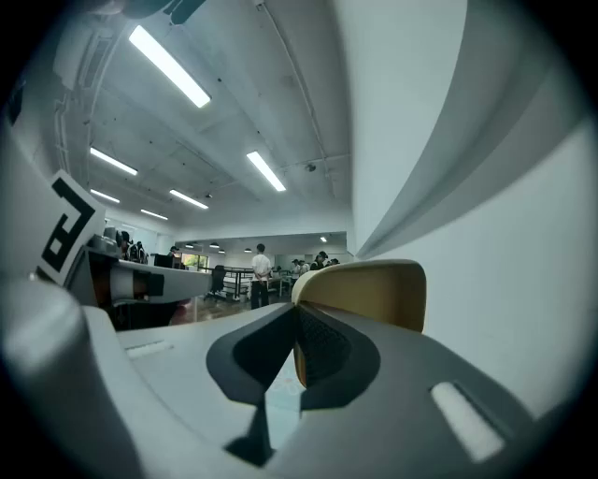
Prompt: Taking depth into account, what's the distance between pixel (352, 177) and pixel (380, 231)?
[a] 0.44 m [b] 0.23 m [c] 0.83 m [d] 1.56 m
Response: d

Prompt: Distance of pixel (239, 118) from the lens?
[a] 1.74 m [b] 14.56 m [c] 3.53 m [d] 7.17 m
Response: a

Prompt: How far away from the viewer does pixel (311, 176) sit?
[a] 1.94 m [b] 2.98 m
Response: b

